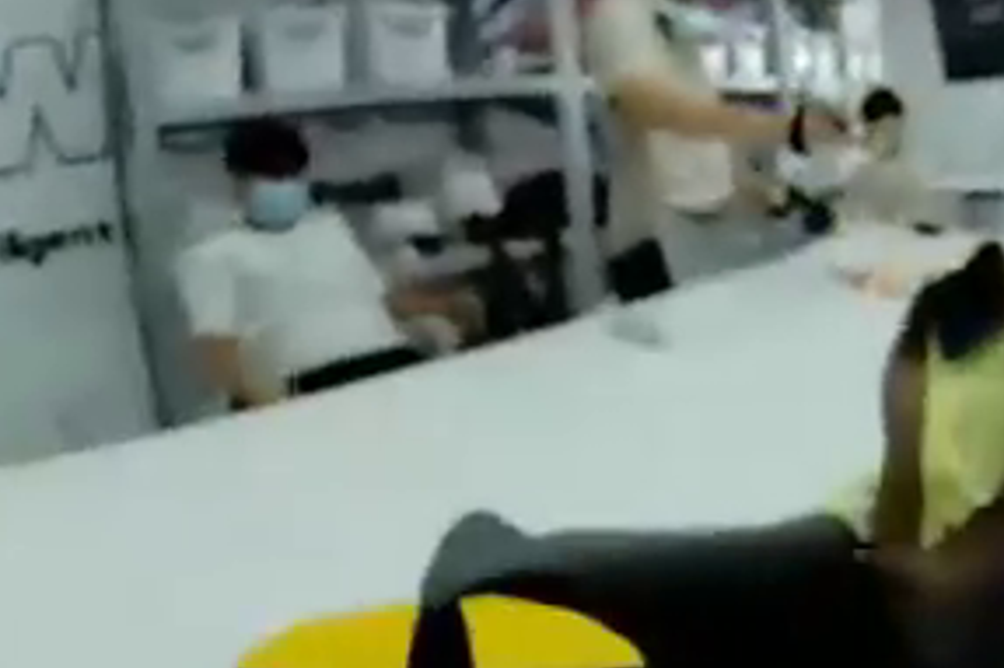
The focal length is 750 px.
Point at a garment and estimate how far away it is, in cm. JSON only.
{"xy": [302, 288], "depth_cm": 178.5}
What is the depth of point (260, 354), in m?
1.731
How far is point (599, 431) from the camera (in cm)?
82.9
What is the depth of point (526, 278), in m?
2.514
